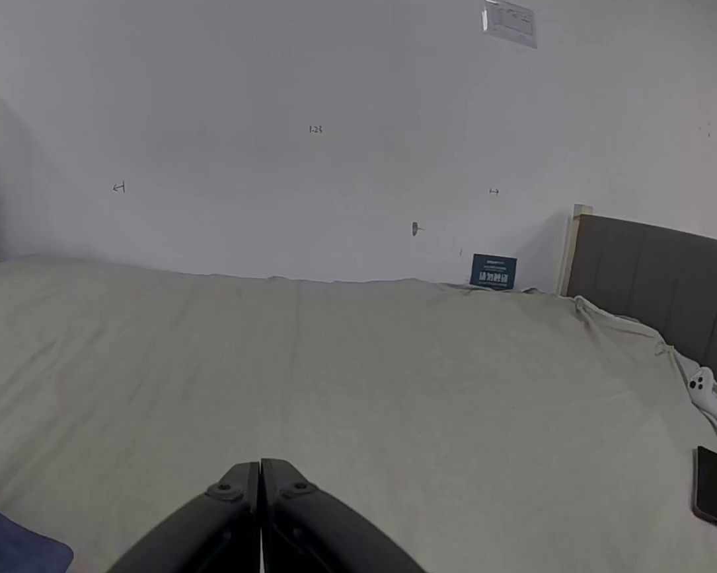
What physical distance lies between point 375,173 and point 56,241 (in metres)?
1.12

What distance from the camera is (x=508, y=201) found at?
4.023ft

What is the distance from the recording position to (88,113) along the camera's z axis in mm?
939

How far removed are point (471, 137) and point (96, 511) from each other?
129.6 centimetres

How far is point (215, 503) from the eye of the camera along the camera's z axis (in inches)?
2.84

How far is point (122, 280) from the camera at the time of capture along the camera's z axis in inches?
32.94

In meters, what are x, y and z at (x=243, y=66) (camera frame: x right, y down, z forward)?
(-0.318, -0.687, 0.998)

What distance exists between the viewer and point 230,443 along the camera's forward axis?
343mm

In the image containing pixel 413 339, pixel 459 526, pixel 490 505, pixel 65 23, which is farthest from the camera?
pixel 65 23

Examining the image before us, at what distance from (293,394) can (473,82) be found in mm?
1146

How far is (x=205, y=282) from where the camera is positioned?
0.91 metres

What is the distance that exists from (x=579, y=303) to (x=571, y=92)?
0.78 metres

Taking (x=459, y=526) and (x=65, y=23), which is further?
(x=65, y=23)

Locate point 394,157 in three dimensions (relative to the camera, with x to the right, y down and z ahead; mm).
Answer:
(124, -398, 1139)

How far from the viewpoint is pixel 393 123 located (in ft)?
3.65

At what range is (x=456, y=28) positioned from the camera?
1066mm

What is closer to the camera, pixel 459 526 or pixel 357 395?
pixel 459 526

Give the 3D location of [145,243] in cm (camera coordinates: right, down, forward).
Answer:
(-67.9, -14.8, 107.4)

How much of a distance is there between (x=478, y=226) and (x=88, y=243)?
1.32 m

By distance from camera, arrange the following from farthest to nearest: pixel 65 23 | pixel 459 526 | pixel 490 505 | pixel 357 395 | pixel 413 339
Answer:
pixel 65 23 > pixel 413 339 > pixel 357 395 > pixel 490 505 > pixel 459 526

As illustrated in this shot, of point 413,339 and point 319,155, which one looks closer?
point 413,339

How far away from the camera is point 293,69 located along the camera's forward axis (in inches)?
40.40

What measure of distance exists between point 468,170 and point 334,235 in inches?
19.28
